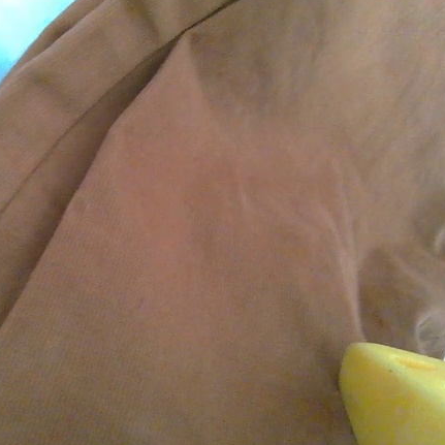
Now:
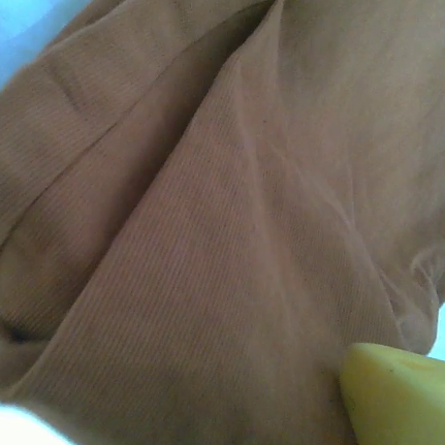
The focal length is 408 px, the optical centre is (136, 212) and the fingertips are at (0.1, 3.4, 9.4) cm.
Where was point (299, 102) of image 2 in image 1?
[243, 121]
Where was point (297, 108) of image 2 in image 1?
[242, 128]
